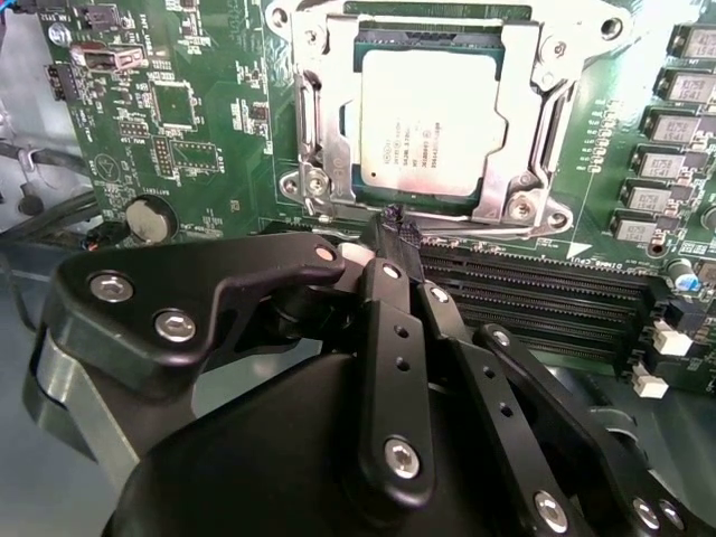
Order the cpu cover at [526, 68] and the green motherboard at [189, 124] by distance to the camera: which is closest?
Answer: Going with the cpu cover.
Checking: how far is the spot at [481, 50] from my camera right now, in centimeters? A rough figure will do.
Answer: 12 centimeters, roughly.
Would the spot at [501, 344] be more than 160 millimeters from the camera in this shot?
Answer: Nope.
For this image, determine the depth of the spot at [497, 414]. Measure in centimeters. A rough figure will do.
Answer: Somewhere near 8 centimeters.
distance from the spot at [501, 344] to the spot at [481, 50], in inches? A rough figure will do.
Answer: Approximately 3 inches.
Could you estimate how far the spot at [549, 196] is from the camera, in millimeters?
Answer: Roughly 142 millimeters.
